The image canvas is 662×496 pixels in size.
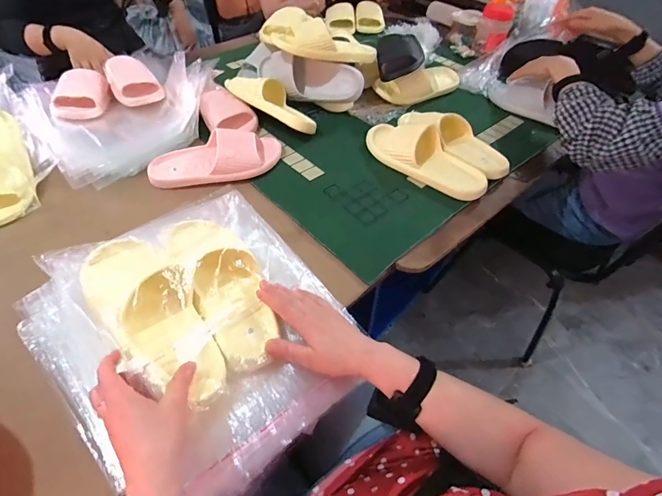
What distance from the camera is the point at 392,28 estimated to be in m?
1.360

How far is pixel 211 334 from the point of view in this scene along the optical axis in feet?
1.564

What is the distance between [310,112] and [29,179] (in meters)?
0.598

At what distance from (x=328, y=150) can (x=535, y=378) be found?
1.035 metres

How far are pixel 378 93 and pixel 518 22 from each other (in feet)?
2.404

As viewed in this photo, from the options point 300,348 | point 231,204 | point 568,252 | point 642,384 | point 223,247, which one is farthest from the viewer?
point 642,384

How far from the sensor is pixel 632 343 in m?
1.378

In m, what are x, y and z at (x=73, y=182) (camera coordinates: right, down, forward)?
(-0.500, -0.129, 0.733)

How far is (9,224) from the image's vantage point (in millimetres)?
669

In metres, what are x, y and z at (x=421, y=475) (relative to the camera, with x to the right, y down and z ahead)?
(0.105, 0.261, 0.448)

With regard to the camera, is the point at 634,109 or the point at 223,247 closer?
the point at 223,247

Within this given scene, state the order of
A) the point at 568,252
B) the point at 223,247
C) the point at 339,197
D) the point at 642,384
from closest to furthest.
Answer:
1. the point at 223,247
2. the point at 339,197
3. the point at 568,252
4. the point at 642,384

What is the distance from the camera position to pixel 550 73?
841 mm

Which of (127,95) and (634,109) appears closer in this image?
(634,109)

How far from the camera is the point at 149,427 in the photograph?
1.207ft

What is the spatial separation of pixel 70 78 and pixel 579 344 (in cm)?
173.7

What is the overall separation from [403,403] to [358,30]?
1273 mm

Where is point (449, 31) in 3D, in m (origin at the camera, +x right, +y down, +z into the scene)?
(0.440, -0.807, 1.358)

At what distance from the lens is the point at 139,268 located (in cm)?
47.6

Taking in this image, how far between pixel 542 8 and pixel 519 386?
1.242m

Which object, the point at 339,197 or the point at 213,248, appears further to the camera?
the point at 339,197

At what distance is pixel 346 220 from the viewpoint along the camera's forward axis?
2.219ft

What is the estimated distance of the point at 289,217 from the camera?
68.0 centimetres
